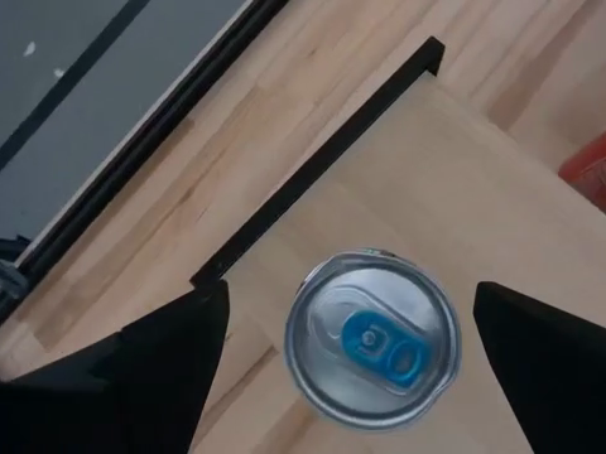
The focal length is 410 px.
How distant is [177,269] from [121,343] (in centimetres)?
36.6

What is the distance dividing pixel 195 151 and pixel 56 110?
1241 millimetres

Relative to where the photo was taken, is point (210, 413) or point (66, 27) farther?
point (66, 27)

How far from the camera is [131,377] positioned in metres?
0.062

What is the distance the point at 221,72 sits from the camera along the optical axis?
0.427 meters

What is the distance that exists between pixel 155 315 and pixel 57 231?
419mm

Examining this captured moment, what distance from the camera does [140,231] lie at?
435 mm

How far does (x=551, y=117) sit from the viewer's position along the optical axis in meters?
0.374

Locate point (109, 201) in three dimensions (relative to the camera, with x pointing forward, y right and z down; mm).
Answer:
(444, -206, -28)

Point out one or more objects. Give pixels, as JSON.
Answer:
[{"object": "blue-tabbed can", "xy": [374, 332]}]

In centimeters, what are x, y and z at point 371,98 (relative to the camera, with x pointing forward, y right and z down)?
(22.7, 3.9, -7.1)

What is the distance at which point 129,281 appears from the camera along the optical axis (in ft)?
1.422

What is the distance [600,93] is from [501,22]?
116mm

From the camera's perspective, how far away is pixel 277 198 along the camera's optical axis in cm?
23.3

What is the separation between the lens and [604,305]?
0.219 meters

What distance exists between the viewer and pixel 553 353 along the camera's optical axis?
7.5 cm

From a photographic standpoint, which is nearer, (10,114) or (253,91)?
(253,91)

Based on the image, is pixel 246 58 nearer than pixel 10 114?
Yes
